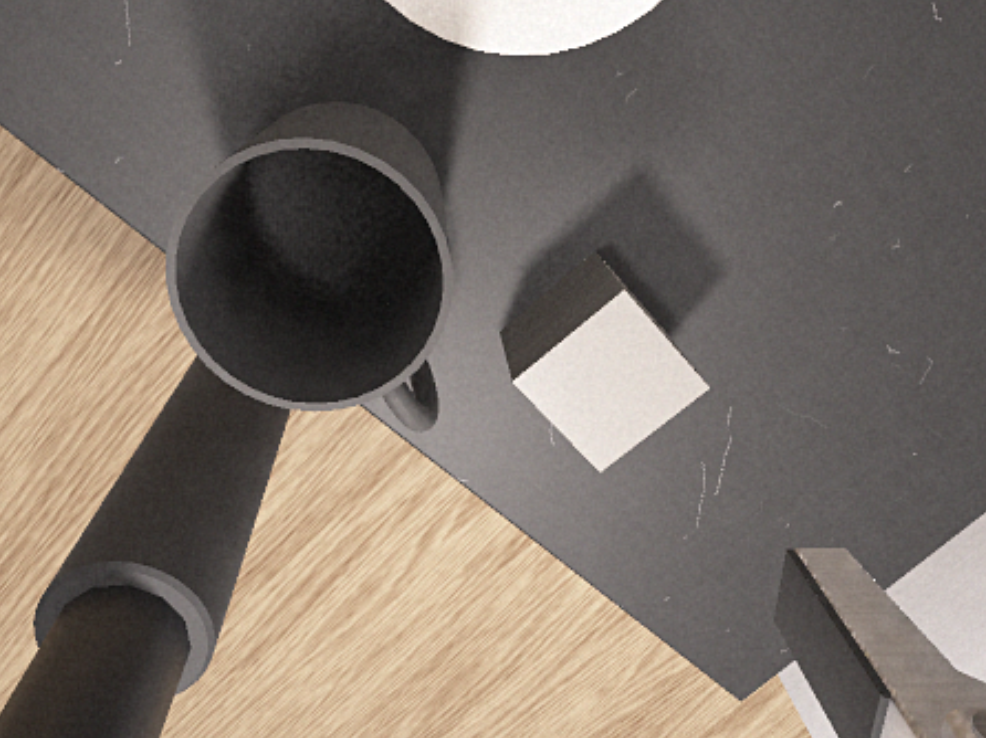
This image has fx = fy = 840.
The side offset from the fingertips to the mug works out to 0.04 metres left.
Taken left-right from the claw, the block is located 0.07 metres right.
